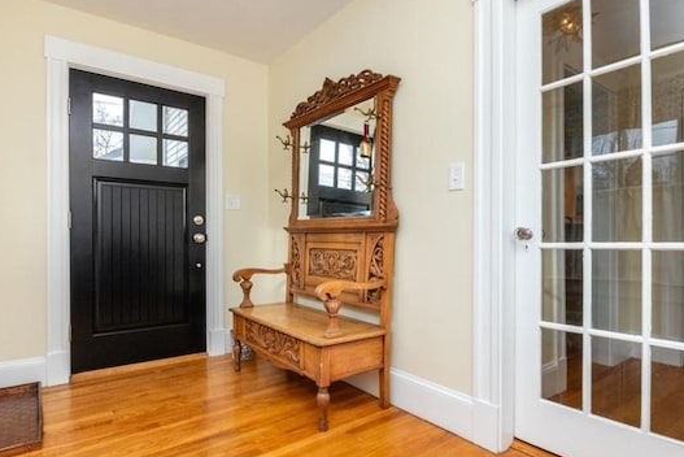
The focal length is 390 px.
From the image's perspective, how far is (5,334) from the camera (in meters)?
2.14

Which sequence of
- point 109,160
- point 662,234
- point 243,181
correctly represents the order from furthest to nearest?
point 243,181
point 109,160
point 662,234

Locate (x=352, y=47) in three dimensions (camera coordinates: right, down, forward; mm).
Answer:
(57, -1107, 2426)

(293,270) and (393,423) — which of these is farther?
(293,270)

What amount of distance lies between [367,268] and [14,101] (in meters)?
2.28

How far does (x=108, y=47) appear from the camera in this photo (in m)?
2.48

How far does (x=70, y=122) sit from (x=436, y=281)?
7.88ft

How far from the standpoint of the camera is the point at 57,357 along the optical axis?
2254mm

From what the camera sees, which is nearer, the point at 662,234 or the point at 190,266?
the point at 662,234

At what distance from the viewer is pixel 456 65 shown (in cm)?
185

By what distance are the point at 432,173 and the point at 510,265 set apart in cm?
55

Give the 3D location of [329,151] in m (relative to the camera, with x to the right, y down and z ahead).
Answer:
(-0.09, -0.49, 2.51)

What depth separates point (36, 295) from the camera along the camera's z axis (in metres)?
2.22

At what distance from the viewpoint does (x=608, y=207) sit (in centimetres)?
153

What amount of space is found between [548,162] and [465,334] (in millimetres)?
810

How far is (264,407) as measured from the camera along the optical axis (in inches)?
78.5

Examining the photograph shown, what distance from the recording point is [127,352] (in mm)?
2523

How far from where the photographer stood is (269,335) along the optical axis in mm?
2162

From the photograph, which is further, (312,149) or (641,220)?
(312,149)

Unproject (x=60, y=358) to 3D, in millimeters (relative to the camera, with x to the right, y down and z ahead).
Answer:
(-1732, 801, 2262)

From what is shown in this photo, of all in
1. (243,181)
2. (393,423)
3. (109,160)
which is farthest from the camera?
(243,181)

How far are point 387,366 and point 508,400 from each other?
0.57 metres

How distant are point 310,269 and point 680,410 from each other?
182 cm
